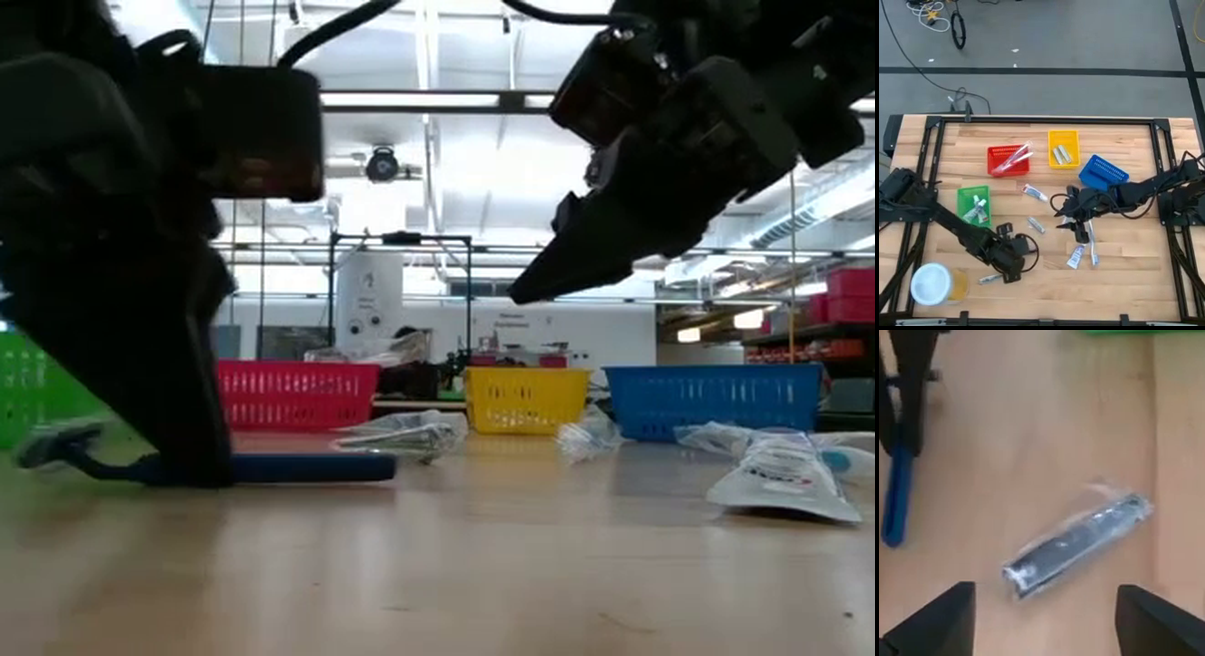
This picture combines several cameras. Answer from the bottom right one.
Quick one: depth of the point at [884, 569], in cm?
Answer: 20.9 centimetres
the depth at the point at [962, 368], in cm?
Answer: 29.5 centimetres
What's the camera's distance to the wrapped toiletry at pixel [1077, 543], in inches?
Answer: 8.2 inches
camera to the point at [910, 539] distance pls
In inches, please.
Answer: 8.6 inches
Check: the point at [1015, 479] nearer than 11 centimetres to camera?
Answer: nope
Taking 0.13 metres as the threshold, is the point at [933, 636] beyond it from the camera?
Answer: nope
